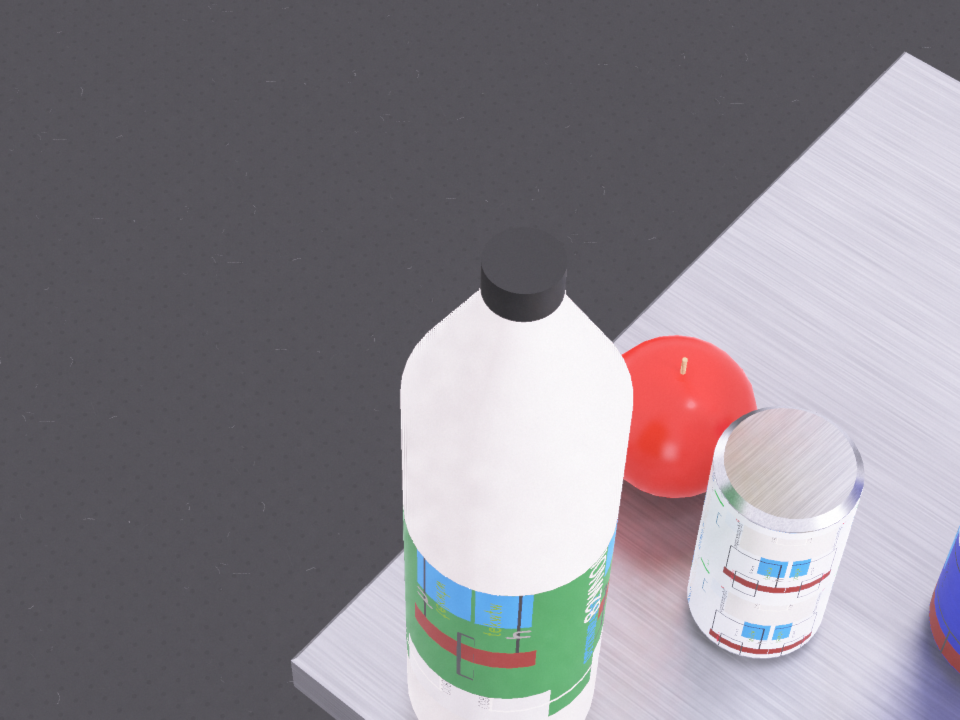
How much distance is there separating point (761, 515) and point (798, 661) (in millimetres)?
125

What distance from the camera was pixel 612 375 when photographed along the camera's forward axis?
74.5 centimetres

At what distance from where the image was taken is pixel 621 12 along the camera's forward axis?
2.48 m

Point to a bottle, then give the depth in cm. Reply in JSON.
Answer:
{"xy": [511, 493], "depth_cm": 73.6}

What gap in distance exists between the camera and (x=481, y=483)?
2.411 ft

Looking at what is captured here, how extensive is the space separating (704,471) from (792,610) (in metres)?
0.09

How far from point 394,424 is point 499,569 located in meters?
1.33

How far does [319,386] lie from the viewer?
2.13m

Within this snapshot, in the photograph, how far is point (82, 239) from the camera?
88.46 inches

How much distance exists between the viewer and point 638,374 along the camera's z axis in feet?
3.17

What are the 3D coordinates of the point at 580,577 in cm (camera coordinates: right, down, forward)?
(4.0, 8.7, 80.4)

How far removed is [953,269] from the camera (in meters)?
1.10

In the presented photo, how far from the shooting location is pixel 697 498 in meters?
1.01

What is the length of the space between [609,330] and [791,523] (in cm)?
132.9

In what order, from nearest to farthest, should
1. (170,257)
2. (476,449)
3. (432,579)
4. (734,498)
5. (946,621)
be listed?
(476,449), (432,579), (734,498), (946,621), (170,257)

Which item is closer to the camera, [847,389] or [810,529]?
[810,529]

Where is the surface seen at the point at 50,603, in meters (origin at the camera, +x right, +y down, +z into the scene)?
(-0.421, 0.239, 1.972)

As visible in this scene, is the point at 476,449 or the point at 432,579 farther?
the point at 432,579
